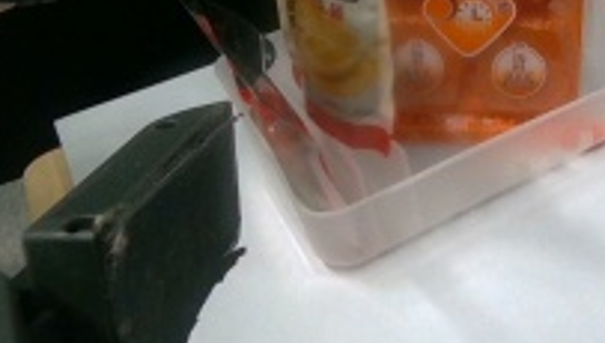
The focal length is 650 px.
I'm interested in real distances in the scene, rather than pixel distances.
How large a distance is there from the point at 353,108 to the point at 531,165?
0.408 ft

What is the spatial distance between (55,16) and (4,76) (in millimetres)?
167

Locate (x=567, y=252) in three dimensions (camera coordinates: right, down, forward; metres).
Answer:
(0.145, 0.045, 0.340)

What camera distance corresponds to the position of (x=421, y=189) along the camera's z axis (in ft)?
1.15

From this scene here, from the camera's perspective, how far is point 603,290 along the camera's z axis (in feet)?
1.03

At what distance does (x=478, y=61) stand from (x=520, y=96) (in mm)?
37

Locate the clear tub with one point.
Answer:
(460, 165)

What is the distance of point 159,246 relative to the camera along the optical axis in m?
0.07

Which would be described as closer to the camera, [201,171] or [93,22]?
[201,171]

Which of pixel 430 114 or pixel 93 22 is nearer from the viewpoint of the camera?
pixel 430 114

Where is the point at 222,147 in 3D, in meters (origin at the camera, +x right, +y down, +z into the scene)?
(-0.010, -0.003, 0.085)

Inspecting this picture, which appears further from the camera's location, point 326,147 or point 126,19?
point 126,19

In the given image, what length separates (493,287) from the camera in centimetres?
33.6

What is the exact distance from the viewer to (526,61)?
39.9 centimetres

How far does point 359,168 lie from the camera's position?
1.170ft

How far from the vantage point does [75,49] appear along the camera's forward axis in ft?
4.70

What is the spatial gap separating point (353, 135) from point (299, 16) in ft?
0.23

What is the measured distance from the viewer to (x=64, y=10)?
54.29 inches
